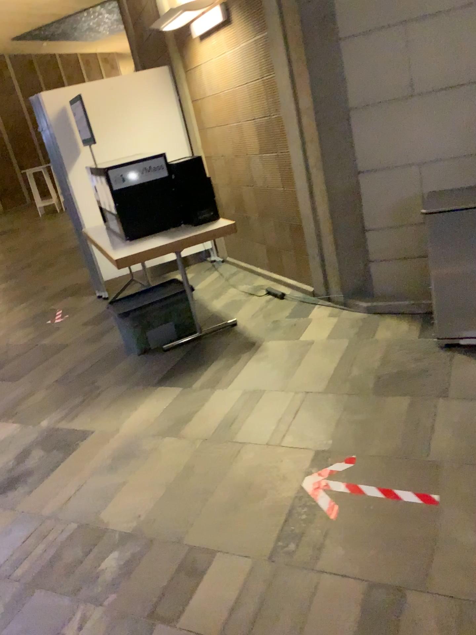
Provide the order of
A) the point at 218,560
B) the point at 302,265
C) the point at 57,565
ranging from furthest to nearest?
the point at 302,265 > the point at 57,565 > the point at 218,560

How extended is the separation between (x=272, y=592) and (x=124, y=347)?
7.77ft

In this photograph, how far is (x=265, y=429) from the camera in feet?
8.28

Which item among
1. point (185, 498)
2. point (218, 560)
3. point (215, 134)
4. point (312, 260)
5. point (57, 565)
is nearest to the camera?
point (218, 560)

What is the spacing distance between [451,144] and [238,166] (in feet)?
5.77

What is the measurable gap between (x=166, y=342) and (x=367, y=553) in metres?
2.28

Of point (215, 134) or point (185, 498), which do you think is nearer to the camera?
point (185, 498)

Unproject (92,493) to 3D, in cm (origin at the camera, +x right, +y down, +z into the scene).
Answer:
(-65, 82, 234)

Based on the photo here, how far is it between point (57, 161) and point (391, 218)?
3.21m

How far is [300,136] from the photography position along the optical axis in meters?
3.36

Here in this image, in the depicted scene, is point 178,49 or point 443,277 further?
point 178,49

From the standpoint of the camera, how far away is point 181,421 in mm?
2756

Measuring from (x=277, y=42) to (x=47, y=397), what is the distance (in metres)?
2.67

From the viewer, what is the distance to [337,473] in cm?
211

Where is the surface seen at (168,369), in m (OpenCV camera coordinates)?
(-0.44, 0.38, 3.38)

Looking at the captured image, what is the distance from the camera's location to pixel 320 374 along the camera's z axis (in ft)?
9.51

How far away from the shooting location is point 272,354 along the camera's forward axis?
325 cm

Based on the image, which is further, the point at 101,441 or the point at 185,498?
the point at 101,441

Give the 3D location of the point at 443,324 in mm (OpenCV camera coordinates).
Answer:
(1136, 79, 2881)

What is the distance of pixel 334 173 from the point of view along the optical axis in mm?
3422

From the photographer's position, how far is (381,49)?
3.09 metres

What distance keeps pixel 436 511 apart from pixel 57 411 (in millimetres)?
2248

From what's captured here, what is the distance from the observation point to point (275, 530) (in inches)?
74.8
